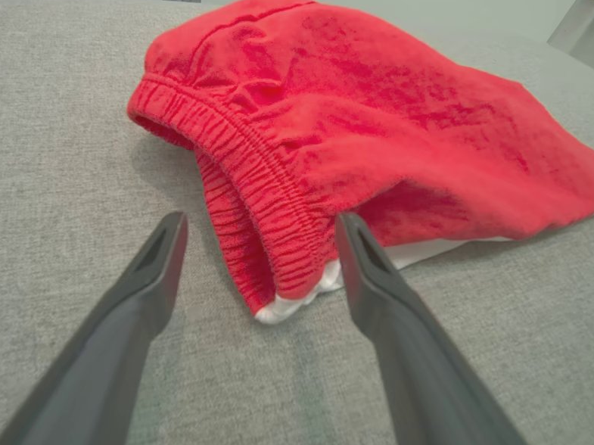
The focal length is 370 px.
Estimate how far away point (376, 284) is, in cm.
7.9
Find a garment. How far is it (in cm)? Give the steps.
Position in the image: (331, 120)
Edge pixels: (336, 6), (420, 258)
Size in the image = sqrt((420 - 336)**2 + (258 - 6)**2) = 266 px
Real size ~ 12.2 cm
Depth = focal length * real size / size in the image = 370 * 12.2 / 266 = 17.0 cm
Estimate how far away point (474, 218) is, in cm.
15.9
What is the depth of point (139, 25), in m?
0.283
